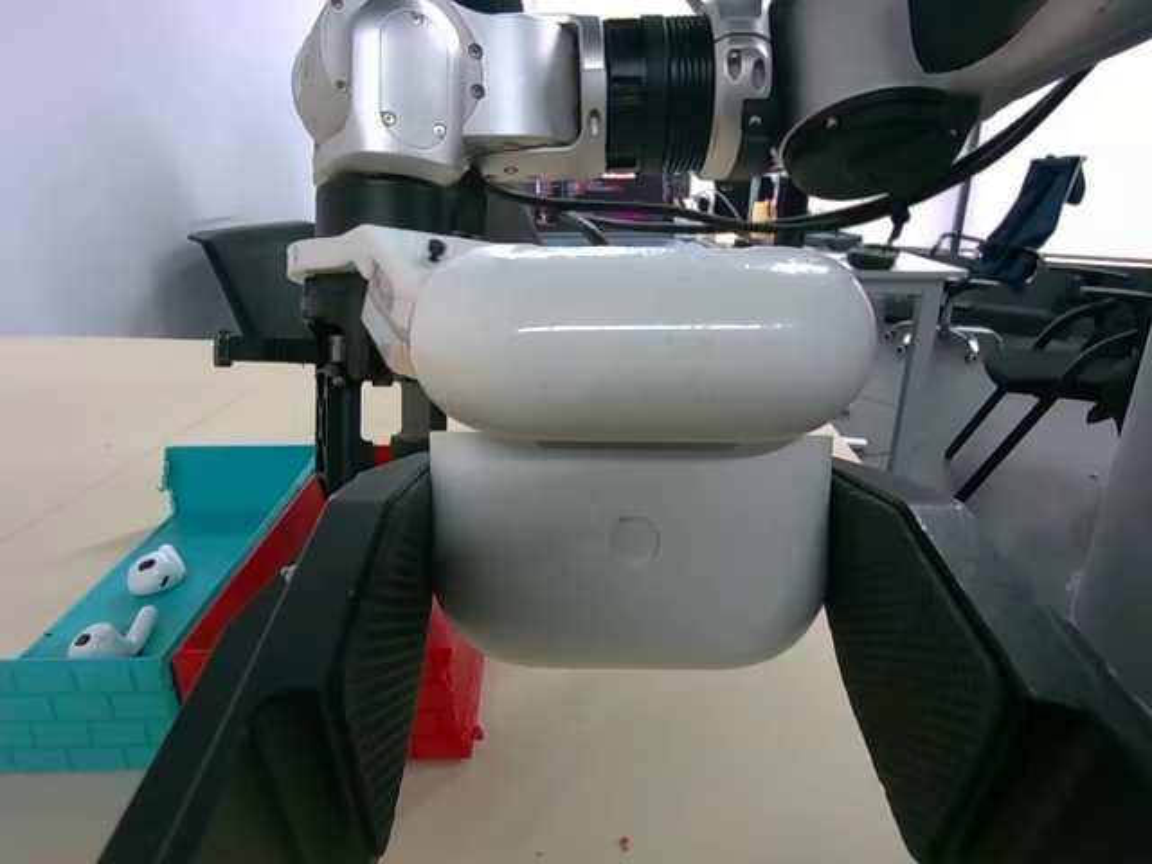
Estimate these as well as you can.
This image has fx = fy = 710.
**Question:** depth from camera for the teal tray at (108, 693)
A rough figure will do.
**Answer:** 218 mm

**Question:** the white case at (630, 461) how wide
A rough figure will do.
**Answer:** 27 mm

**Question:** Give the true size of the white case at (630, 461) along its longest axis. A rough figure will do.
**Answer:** 49 mm

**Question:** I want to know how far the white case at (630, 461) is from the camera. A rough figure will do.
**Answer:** 84 mm

